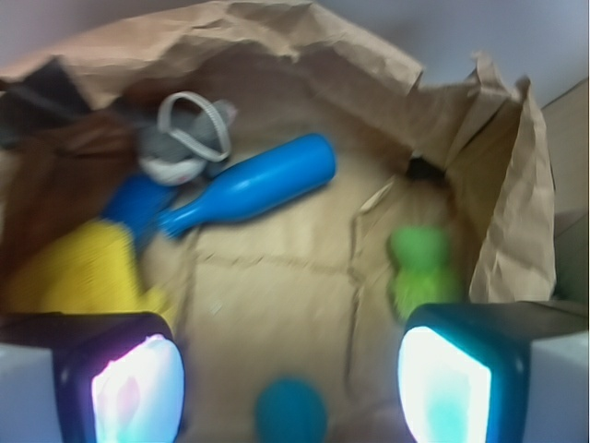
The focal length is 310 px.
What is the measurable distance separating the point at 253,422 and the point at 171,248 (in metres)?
0.12

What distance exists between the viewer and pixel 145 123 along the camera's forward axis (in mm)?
146

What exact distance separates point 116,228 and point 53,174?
2.62 inches

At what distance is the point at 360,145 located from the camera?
22.2 centimetres

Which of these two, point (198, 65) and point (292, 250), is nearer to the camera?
point (198, 65)

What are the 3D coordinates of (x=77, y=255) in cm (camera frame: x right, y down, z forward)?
(-10.7, 1.5, 15.6)

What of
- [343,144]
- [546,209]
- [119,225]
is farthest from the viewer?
[343,144]

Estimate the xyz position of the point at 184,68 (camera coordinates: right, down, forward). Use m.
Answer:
(-0.044, -0.073, 0.137)

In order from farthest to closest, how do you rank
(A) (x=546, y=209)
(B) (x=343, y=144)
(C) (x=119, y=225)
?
(B) (x=343, y=144), (C) (x=119, y=225), (A) (x=546, y=209)

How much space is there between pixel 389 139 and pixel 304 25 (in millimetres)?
116

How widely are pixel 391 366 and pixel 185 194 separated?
0.18m

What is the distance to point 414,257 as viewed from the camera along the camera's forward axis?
193 mm

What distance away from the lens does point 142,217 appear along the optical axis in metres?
0.18

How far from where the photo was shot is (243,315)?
19.5 centimetres

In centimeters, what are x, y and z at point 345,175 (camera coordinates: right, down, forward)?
(4.7, -3.6, 22.1)

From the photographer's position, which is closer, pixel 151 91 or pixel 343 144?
pixel 151 91

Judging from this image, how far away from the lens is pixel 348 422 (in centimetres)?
19.2

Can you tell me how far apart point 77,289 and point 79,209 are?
0.06 m

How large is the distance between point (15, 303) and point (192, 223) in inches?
3.95

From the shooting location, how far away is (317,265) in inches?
8.17

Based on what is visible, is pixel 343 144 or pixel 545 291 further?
pixel 343 144

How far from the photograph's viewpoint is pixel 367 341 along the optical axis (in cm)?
20.2

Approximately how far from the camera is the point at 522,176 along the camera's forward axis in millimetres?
118
